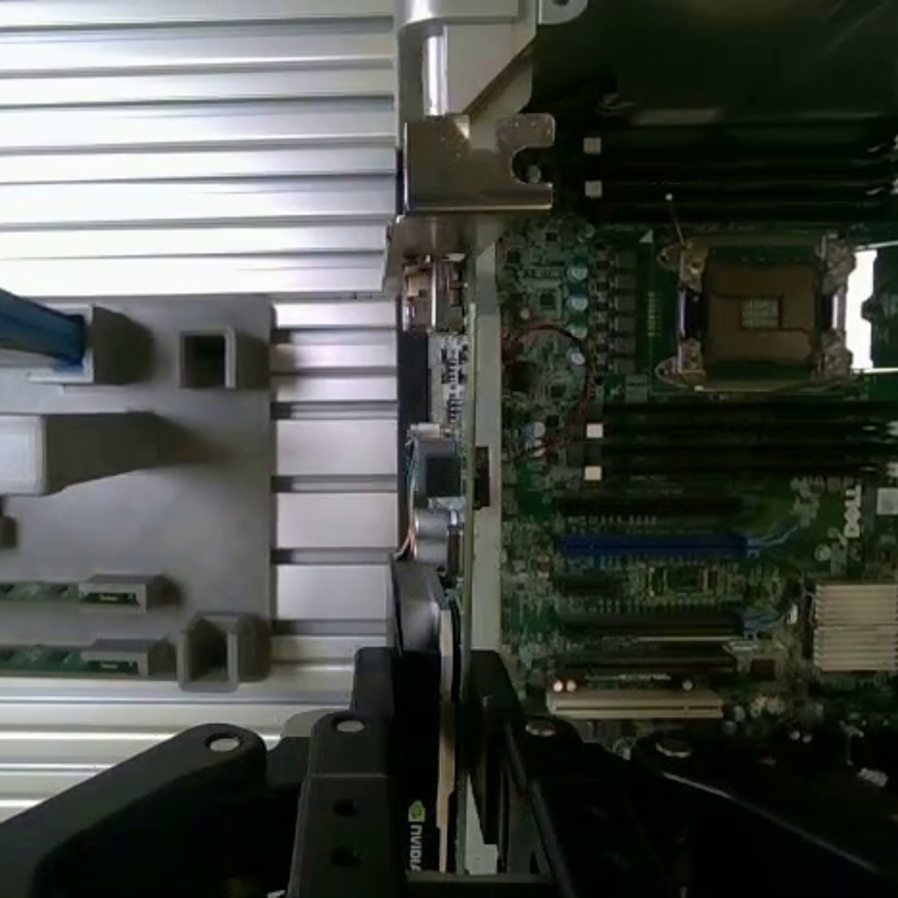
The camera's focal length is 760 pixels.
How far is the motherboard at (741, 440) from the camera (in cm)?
38.2
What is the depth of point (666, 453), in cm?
37.7
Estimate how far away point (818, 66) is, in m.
0.309
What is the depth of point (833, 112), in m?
0.355
